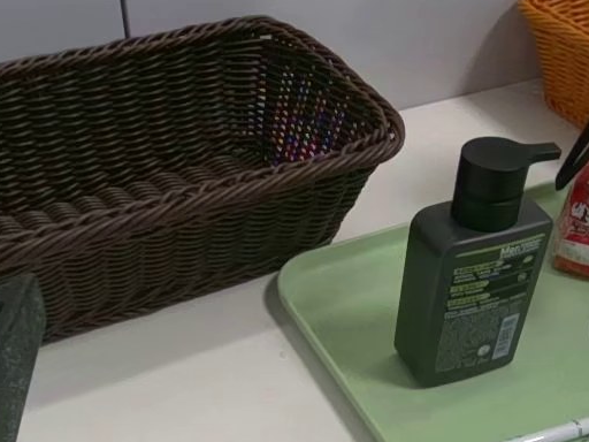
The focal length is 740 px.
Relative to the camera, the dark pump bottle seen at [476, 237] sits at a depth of 34.8 cm.
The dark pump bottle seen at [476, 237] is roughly 6.7 cm across.
